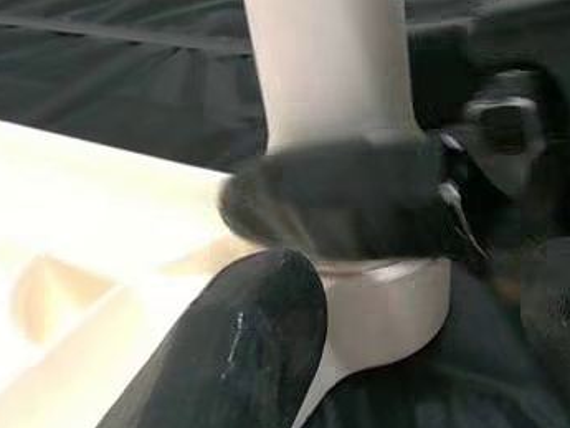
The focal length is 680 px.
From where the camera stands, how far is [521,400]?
177 mm

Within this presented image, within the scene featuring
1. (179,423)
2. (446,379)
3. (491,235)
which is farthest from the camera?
(446,379)

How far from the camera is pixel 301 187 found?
135mm

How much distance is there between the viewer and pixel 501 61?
0.381 feet

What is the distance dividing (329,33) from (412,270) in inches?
2.51

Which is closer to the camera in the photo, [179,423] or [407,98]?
[179,423]

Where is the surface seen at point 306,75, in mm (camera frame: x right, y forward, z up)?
(5, 154, 31)

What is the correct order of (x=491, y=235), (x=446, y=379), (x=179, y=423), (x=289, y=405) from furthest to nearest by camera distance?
(x=446, y=379) > (x=491, y=235) > (x=289, y=405) > (x=179, y=423)

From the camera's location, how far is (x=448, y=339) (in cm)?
20.0

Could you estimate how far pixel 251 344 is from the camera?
0.071 meters

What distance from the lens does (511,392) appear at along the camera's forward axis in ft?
0.591

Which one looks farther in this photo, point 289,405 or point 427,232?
point 427,232

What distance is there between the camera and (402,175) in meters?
0.121

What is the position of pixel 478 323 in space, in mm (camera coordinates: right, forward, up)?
(60, 203, -34)

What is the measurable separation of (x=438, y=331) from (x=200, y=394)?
0.148 metres

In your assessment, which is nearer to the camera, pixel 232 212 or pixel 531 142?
pixel 531 142

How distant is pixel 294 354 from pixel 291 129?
0.083m

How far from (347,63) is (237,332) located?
0.309ft

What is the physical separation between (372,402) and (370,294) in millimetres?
35

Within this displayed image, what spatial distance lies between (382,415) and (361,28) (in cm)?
10.3

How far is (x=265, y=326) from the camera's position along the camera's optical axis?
0.075 m

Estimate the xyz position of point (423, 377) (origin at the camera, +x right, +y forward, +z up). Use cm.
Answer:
(4.0, 19.0, -4.7)

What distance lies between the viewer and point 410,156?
12.1 cm
